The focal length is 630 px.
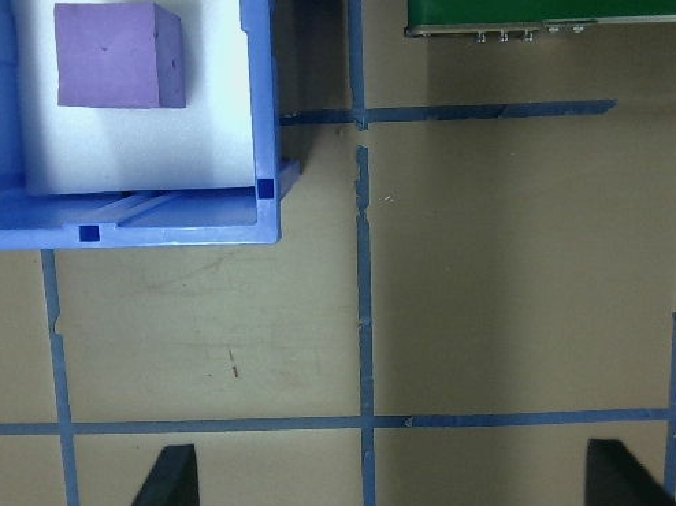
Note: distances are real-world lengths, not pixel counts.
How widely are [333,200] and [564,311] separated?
0.193 metres

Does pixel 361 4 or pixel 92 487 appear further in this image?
pixel 92 487

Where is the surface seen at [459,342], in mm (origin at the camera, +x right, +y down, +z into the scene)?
(92, 68, 486)

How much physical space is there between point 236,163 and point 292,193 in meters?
0.054

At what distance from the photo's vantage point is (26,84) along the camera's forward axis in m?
0.423

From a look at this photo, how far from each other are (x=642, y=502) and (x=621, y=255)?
38.8 centimetres

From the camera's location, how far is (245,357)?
495mm

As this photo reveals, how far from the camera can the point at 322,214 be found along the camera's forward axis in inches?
18.47

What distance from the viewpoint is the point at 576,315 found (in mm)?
479

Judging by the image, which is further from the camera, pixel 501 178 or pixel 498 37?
pixel 501 178

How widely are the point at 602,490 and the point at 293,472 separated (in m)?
0.410

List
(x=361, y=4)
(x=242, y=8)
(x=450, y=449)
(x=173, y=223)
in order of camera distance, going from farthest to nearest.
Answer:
1. (x=450, y=449)
2. (x=361, y=4)
3. (x=173, y=223)
4. (x=242, y=8)

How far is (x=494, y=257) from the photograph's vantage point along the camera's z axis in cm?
47.2

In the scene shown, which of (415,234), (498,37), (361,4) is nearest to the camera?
(498,37)

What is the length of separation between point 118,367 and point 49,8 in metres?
0.266

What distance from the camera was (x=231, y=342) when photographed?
0.492m

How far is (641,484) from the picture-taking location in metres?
0.121

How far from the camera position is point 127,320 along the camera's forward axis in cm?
49.2

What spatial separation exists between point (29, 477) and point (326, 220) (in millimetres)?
323

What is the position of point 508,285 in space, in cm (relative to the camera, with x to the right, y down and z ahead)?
(12.8, 2.4, 47.6)

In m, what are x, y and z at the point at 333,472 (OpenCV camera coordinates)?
(-0.004, 0.175, 0.511)

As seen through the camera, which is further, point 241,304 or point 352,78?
point 241,304

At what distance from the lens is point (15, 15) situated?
16.34 inches
